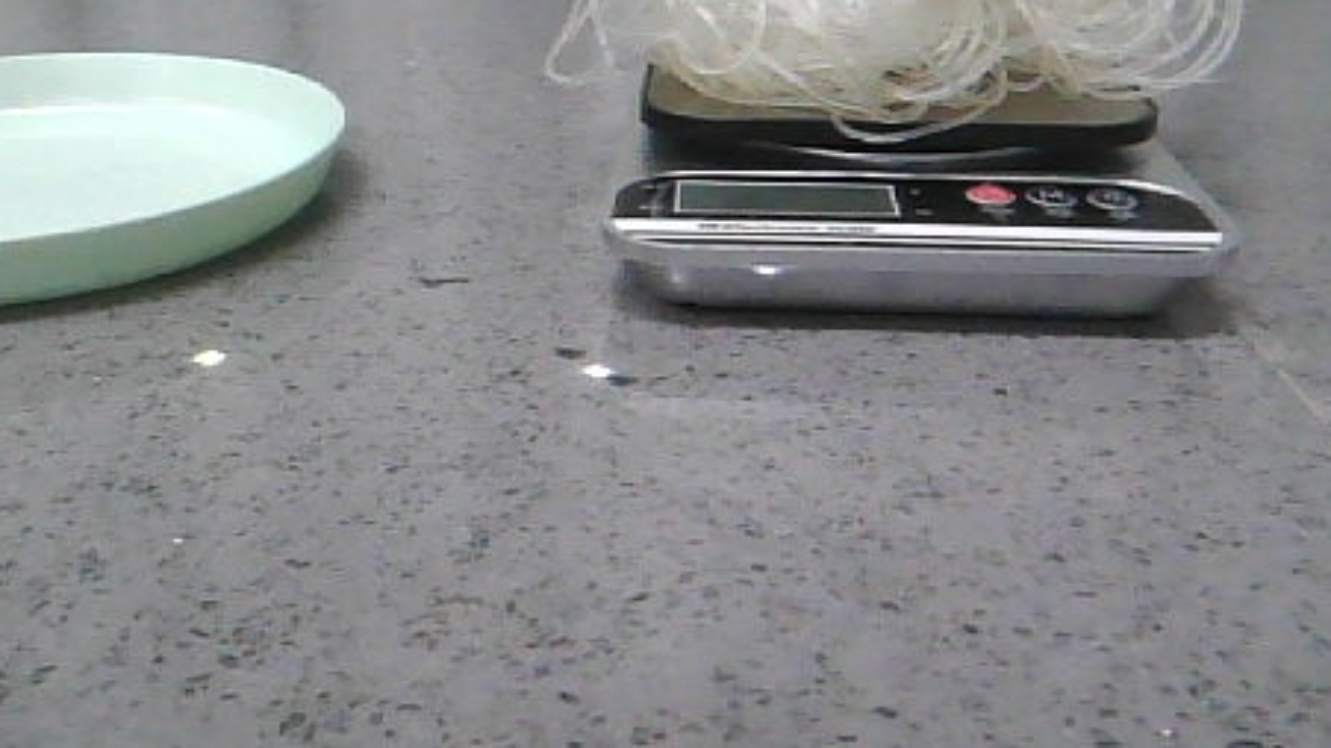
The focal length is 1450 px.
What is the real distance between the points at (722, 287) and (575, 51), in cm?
54.3
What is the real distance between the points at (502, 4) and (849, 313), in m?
0.50
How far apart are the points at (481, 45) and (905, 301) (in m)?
0.50
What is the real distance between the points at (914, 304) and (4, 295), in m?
0.21
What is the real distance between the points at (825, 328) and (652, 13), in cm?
10.3
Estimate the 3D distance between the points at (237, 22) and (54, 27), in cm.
10.8
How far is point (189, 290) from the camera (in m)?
0.36
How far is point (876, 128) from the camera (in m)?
0.36
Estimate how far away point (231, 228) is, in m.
0.36
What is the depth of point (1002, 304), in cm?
33.3
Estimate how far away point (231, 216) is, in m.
0.36
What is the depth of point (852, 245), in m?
0.34
